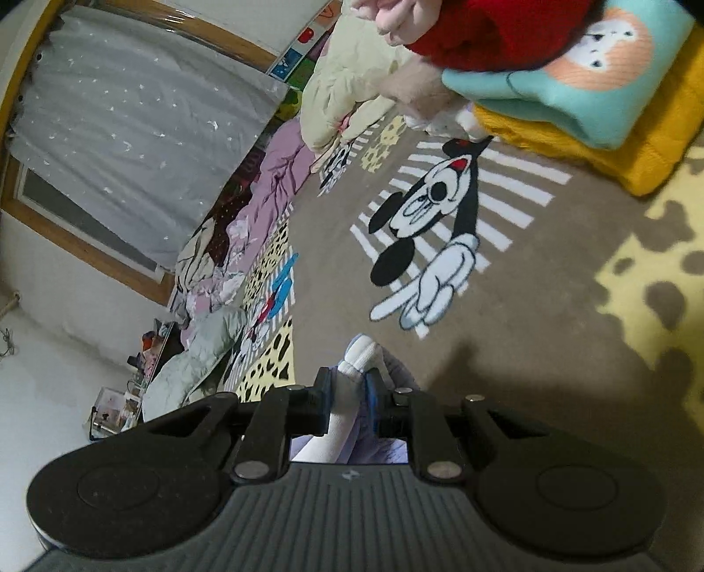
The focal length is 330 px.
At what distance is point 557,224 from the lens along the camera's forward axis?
7.08 inches

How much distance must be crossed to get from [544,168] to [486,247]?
82 millimetres

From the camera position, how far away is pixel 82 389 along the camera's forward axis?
152.5 centimetres

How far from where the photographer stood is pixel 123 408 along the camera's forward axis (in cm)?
158.6

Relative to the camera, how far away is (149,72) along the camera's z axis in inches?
40.99

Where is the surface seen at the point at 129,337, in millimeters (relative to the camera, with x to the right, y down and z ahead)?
(-1439, 262, 1793)

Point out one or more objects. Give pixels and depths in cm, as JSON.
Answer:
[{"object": "cream quilted coat", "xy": [343, 93], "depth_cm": 70.1}]

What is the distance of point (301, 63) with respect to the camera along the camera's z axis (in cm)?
121.9

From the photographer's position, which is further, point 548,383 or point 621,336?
point 548,383

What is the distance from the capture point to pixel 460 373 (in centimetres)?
20.1

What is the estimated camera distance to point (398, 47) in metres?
0.496

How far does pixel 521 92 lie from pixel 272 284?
69.9cm

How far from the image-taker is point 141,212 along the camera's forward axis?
1.377 meters

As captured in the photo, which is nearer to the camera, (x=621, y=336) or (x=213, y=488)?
(x=213, y=488)

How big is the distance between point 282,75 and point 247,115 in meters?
0.257

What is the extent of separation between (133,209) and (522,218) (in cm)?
172.1

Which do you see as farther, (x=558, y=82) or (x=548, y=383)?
(x=548, y=383)

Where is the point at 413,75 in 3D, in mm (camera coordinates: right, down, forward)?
(57, -192, 233)
